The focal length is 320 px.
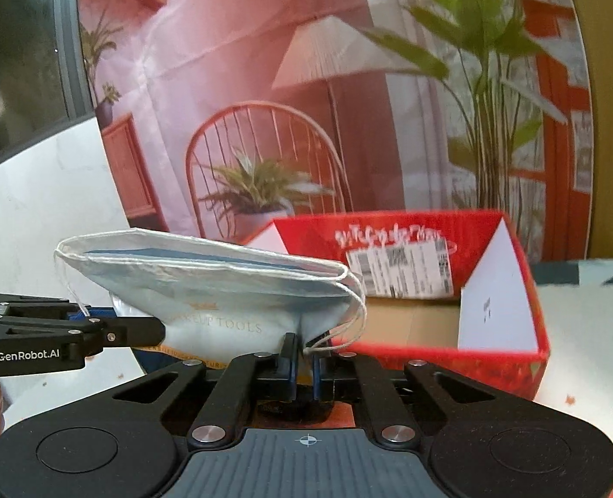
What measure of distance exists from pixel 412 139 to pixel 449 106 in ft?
0.315

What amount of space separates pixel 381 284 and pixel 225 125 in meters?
0.506

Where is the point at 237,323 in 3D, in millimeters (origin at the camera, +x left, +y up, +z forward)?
(33, -36, 149)

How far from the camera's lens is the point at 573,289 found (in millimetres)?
344

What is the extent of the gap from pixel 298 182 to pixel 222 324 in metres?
0.560

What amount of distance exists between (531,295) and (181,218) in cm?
85.2

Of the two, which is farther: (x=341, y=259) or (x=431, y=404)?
(x=341, y=259)

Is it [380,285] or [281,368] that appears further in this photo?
[380,285]

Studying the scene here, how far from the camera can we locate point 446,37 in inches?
17.20

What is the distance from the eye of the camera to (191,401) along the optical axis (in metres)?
0.072

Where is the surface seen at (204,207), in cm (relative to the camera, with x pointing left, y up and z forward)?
(26.5, 11.1, 80.9)

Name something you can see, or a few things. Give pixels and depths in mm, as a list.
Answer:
- box (470,368): 154 mm

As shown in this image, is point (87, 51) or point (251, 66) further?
point (87, 51)

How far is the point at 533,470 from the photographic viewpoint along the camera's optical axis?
0.035 meters

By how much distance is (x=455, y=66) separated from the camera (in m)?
0.457

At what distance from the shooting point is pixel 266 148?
2.203ft

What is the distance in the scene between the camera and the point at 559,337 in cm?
27.9

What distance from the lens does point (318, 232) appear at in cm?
43.0
